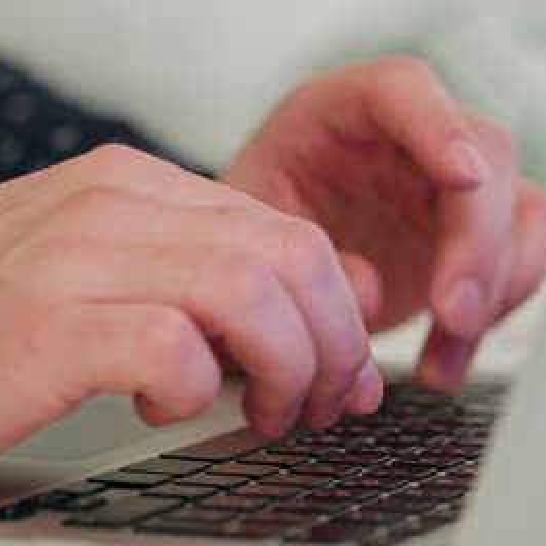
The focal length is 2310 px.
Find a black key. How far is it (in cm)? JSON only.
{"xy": [125, 511], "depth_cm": 59.6}
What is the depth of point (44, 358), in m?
0.62
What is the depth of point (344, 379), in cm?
66.0
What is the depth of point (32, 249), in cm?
63.2
